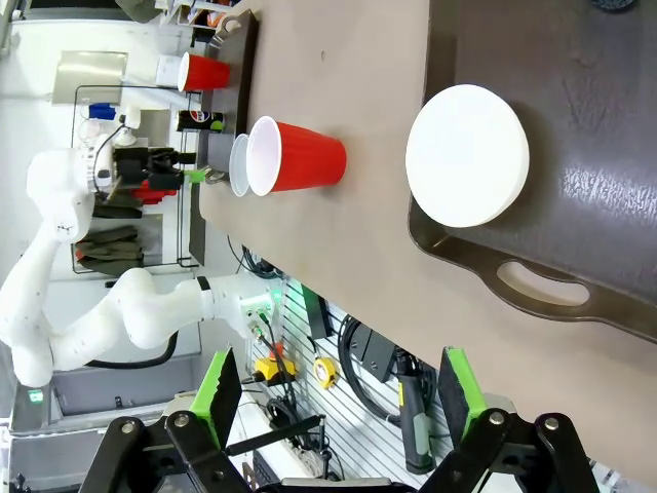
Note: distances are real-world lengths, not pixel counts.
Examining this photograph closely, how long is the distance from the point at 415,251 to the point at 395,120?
150mm

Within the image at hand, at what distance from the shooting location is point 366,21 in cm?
42.3

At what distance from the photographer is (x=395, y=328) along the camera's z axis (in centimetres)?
43.0

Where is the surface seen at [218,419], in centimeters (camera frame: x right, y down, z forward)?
(-3.4, 5.1, 10.4)

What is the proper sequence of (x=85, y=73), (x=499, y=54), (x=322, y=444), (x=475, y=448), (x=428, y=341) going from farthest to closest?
(x=85, y=73)
(x=322, y=444)
(x=428, y=341)
(x=499, y=54)
(x=475, y=448)

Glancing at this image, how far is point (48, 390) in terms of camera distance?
3.37m

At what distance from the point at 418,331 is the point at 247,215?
1.563ft

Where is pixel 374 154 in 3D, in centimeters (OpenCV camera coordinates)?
(5.4, -12.1, 43.9)

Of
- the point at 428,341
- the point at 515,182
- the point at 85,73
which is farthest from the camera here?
the point at 85,73

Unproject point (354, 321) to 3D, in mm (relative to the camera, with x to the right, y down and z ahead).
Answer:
(49, 129, 707)

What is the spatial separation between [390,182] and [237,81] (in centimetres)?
54.1

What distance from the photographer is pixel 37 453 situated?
2.60 m

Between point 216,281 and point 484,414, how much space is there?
952mm

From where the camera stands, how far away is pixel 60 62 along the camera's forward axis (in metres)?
2.67

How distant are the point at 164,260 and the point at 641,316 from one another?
4.66m

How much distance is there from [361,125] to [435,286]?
0.724ft

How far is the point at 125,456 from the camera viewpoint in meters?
0.08

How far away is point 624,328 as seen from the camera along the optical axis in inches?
7.76

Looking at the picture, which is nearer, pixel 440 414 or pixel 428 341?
pixel 428 341

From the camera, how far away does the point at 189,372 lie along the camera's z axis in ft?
14.94

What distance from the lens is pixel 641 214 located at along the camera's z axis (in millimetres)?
200

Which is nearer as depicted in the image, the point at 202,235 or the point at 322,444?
the point at 322,444

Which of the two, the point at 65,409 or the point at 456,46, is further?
the point at 65,409
